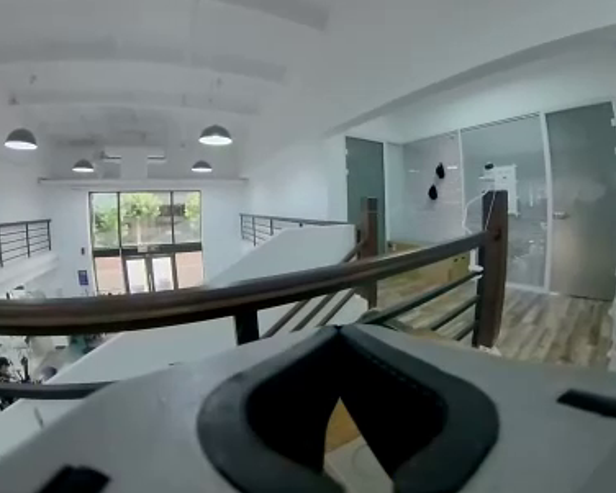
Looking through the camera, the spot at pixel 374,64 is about 212.5 cm away.
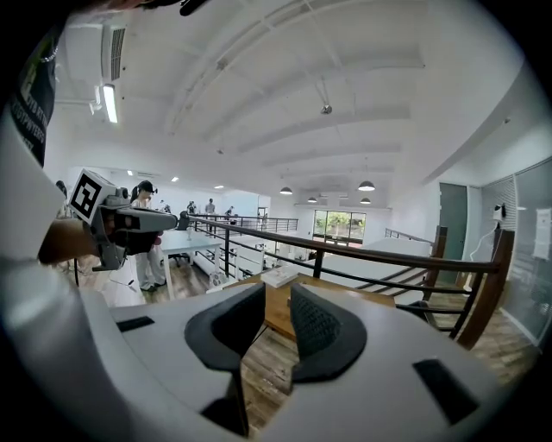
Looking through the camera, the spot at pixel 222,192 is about 616.9 cm away.
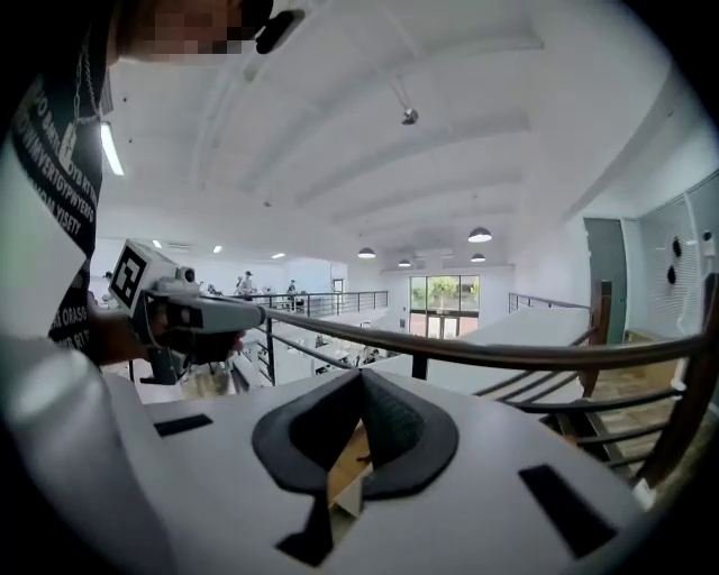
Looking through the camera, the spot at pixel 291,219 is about 527.3 cm away.
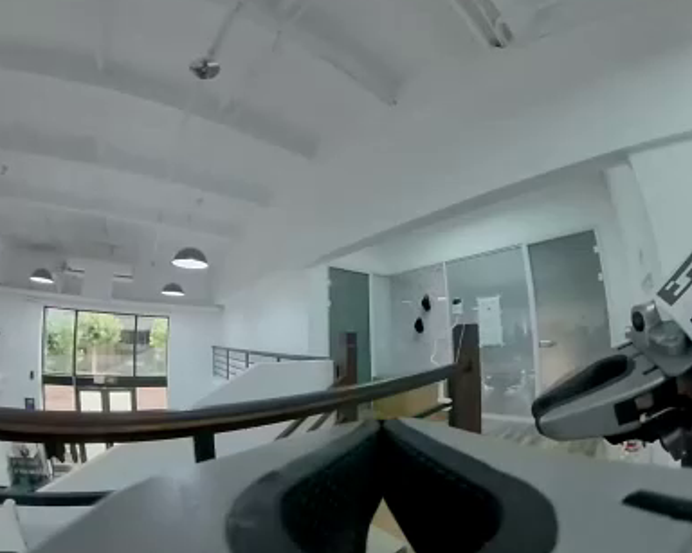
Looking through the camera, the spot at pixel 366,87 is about 243.5 cm away.
